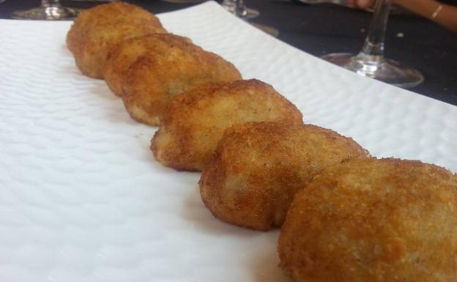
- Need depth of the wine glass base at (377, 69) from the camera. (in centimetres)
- 50.8 cm.
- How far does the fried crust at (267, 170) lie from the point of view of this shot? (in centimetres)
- 31.6 cm.
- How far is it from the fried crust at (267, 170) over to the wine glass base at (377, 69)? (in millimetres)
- 216 mm.
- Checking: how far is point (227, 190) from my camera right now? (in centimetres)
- 31.6 cm.
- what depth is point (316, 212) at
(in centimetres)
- 28.5 cm.
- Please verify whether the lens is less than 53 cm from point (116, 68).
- Yes.
